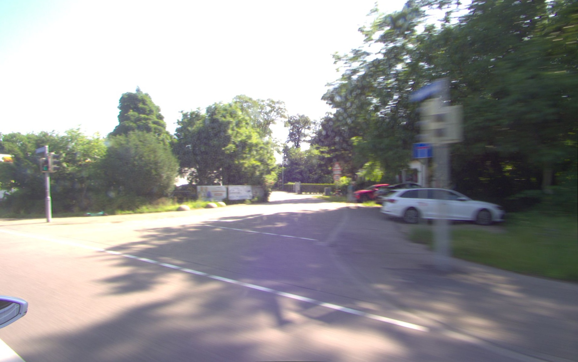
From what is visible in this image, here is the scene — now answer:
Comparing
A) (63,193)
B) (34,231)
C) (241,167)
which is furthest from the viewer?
(241,167)

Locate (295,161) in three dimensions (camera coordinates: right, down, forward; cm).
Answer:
(152, -615, 7466)

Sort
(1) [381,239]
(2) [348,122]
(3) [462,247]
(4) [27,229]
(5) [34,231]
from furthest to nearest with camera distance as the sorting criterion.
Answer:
(2) [348,122]
(4) [27,229]
(5) [34,231]
(1) [381,239]
(3) [462,247]

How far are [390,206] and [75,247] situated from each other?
10.9m

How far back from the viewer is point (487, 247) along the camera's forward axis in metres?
6.32

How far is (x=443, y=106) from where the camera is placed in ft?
18.3

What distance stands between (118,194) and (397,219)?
16.7 metres

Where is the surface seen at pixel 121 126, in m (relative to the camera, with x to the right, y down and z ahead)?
(-13.73, -4.73, 24.14)

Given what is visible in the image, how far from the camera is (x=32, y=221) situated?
554 inches

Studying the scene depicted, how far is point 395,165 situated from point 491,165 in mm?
6817

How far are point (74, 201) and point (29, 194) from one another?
91.2 inches

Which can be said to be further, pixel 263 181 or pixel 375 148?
pixel 263 181

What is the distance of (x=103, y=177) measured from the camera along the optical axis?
18893 mm

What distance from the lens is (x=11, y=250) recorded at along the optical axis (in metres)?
7.19

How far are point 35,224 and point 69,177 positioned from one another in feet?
22.5

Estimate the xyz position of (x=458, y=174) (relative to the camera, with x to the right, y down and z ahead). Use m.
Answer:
(9.29, -0.64, 16.26)

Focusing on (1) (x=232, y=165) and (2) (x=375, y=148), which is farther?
(1) (x=232, y=165)

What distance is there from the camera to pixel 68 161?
19374mm

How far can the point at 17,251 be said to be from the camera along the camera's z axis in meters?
7.00

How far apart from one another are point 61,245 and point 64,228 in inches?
171

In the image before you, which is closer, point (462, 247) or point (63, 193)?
point (462, 247)

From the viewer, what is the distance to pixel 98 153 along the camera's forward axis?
19.6 metres

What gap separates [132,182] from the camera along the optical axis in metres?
19.0
